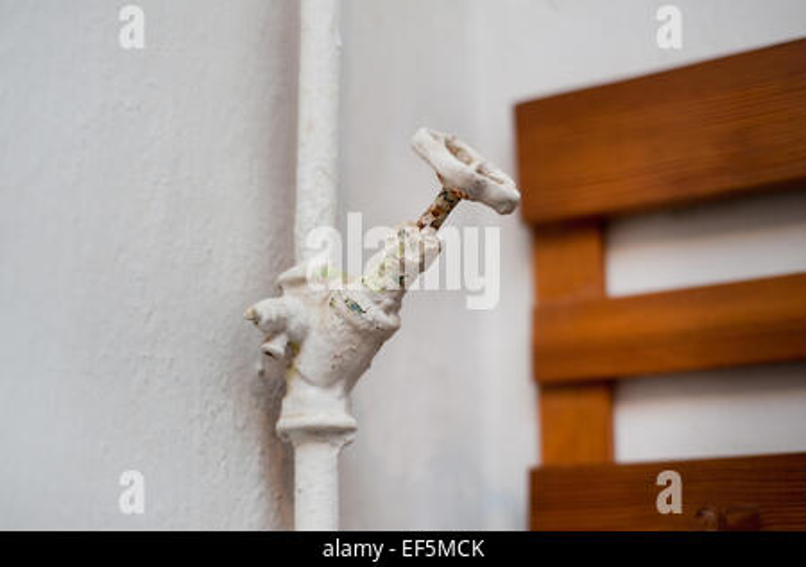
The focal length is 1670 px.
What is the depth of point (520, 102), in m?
1.105
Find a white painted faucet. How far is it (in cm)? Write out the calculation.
Pixel: (357, 322)
Endpoints: (296, 526), (457, 140)
Span in pixels = sqrt((457 - 296)**2 + (526 - 140)**2) = 418 px
Physical span ~ 21.0 cm
Depth = focal length * physical span / span in pixels = 1670 * 21.0 / 418 = 83.9 cm
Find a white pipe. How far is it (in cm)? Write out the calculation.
Pixel: (316, 480)
Endpoints: (314, 530), (319, 435)
Span in pixels = sqrt((319 - 314)**2 + (530 - 435)**2) = 95 px
Physical span ~ 4.8 cm
Depth = focal length * physical span / span in pixels = 1670 * 4.8 / 95 = 84.4 cm
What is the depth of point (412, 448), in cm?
102.3
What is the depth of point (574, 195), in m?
1.064
